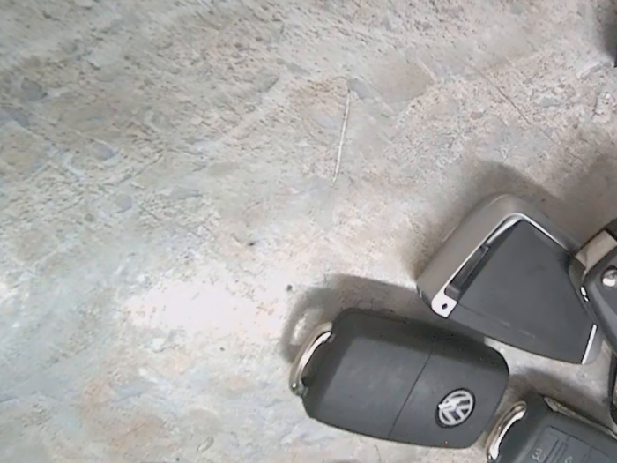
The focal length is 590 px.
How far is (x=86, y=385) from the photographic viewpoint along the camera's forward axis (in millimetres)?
175

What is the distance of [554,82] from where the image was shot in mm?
165

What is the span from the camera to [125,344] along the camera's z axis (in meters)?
0.173

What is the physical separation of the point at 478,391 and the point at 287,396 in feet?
0.188

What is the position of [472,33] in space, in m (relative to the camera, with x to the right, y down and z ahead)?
(0.045, -0.051, 0.155)

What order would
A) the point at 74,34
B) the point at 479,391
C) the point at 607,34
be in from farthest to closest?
the point at 479,391
the point at 607,34
the point at 74,34

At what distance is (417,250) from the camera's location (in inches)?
7.06

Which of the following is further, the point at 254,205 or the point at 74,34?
the point at 254,205

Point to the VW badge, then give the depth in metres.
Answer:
(456, 410), 0.185 metres

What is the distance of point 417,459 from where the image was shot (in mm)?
212

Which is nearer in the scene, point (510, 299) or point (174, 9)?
point (174, 9)

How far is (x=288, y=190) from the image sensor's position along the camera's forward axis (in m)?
0.164

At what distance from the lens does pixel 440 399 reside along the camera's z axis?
182 mm

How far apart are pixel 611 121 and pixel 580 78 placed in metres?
0.020

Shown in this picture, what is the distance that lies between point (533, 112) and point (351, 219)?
0.206 feet

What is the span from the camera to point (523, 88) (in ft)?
0.538

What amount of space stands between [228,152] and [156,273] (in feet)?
0.113

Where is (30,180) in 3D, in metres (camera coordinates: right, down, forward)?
(-0.059, -0.012, 0.152)
